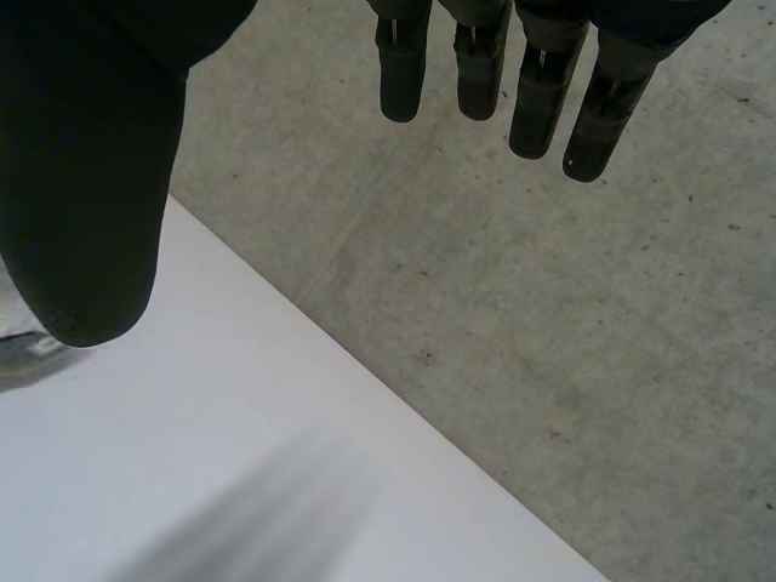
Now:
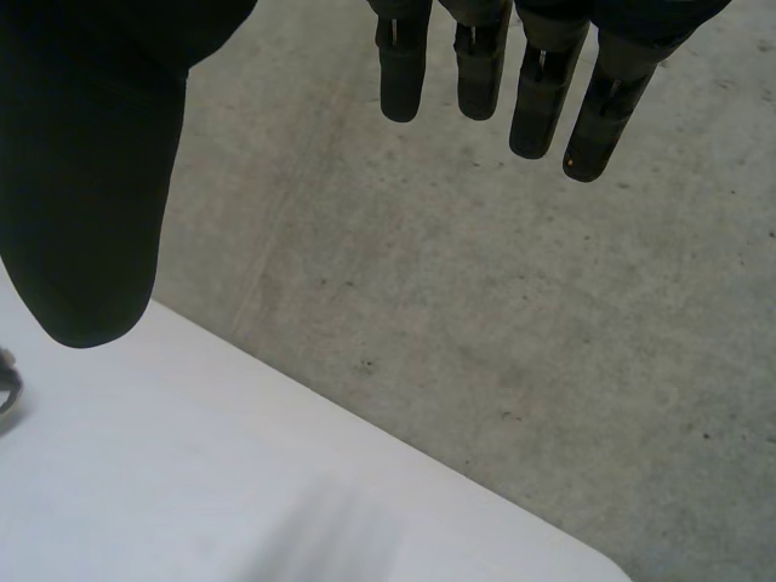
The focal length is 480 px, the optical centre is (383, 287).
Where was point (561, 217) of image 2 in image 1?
[657, 248]
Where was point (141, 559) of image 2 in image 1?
[197, 491]
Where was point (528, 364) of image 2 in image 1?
[589, 389]
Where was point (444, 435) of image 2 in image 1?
[488, 441]
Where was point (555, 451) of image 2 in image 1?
[599, 483]
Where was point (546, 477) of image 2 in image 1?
[584, 505]
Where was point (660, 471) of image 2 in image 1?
[708, 529]
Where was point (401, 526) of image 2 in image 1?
[433, 519]
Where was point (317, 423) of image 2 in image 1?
[368, 402]
